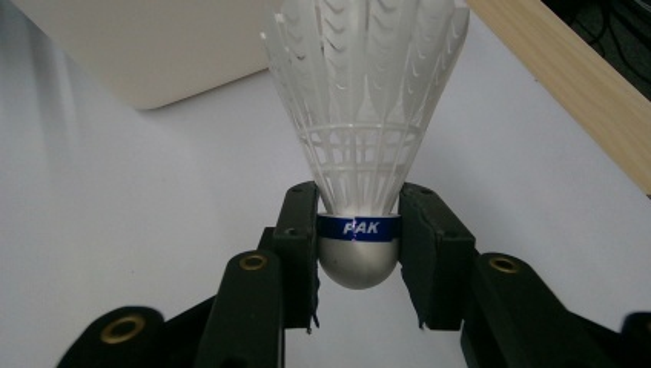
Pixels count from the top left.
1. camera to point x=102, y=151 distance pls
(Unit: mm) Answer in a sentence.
Relative to the camera, point x=102, y=151 sits at a depth of 283 millimetres.
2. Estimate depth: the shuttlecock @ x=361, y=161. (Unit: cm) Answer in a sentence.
The camera sees the shuttlecock @ x=361, y=161 at a depth of 9 centimetres.
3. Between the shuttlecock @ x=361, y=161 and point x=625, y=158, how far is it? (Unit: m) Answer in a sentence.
The Euclidean distance from point x=625, y=158 to the shuttlecock @ x=361, y=161 measures 0.33 metres.
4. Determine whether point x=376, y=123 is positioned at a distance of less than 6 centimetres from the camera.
No
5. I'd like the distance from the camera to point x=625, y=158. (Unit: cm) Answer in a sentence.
Seen from the camera, point x=625, y=158 lies at a depth of 30 centimetres.
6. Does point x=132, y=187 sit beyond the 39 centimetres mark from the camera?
No
